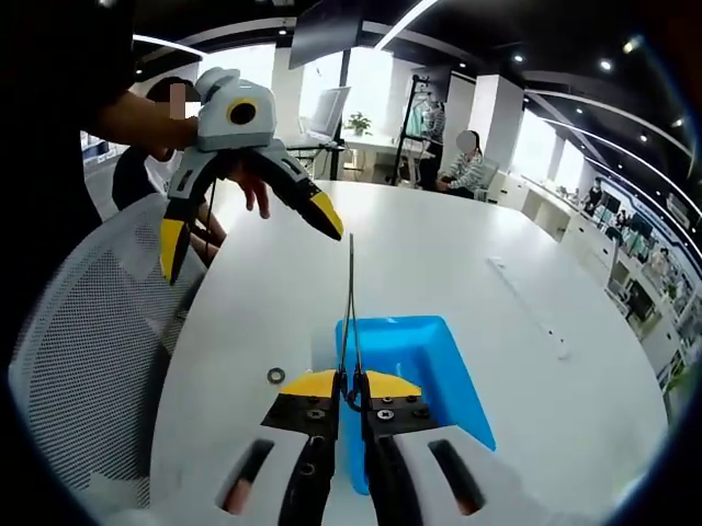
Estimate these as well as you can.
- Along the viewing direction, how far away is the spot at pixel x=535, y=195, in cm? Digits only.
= 229.2
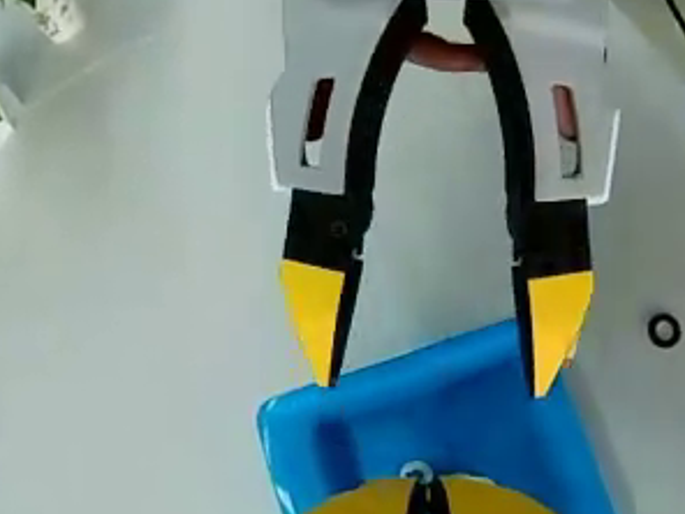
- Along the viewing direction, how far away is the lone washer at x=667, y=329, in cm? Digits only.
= 21.0
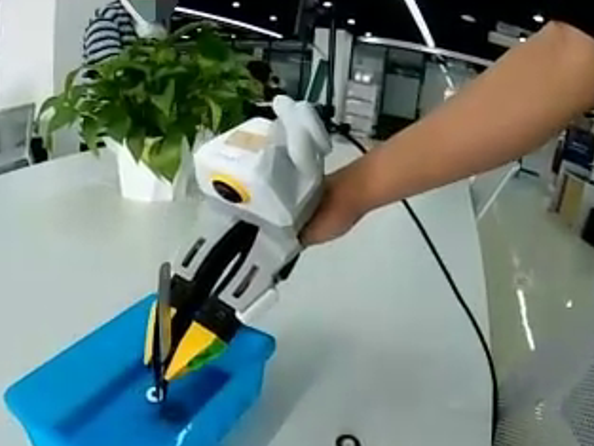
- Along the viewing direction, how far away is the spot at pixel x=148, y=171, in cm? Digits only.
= 70.1
